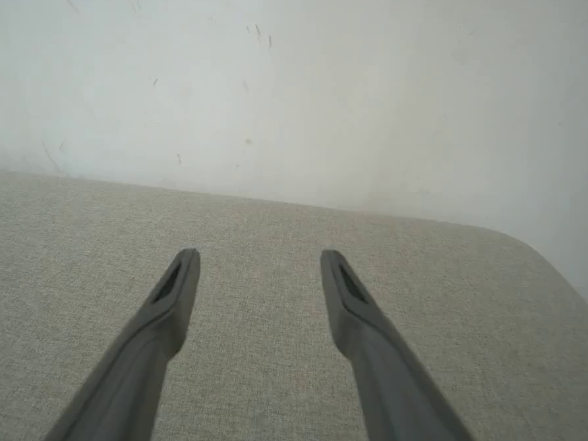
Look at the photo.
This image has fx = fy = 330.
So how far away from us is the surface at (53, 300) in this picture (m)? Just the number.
0.251
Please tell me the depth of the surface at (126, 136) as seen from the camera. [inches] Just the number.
21.4
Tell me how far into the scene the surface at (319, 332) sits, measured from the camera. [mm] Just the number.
271
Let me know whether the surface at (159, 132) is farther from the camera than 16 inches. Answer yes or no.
yes
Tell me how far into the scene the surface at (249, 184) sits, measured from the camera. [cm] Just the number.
58.3
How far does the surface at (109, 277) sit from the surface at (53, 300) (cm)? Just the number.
4.7
